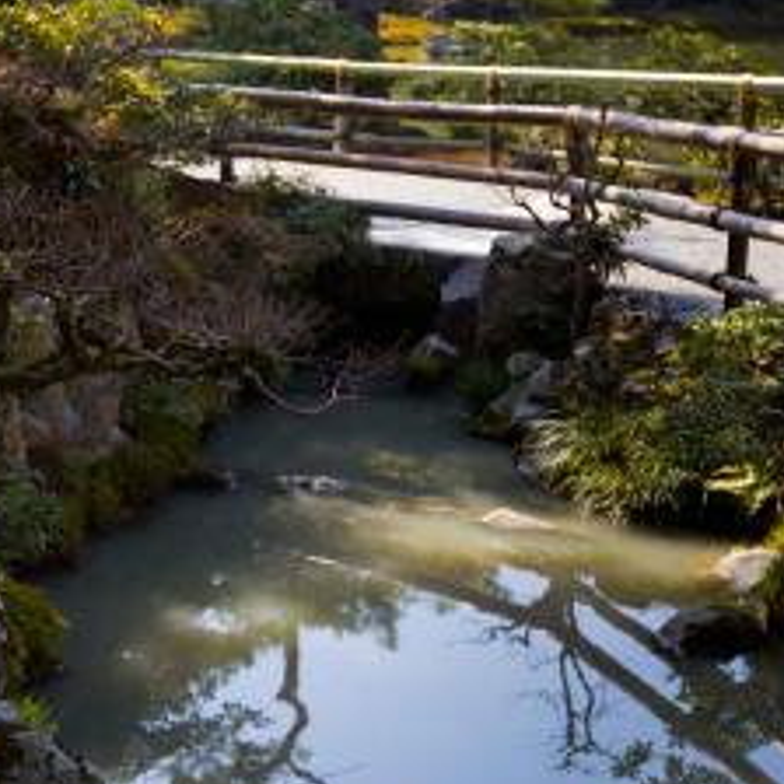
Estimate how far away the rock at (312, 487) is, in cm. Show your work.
Edge pixels: (277, 484), (348, 487)
Real span ≈ 35.3 cm
Span in the image = √((348 − 277)² + (487 − 484)²) = 71 px
Focal length ≈ 1970 px
Distance = focal length × real span ÷ span in the image = 1970 × 35.3 ÷ 71 = 979.5 cm
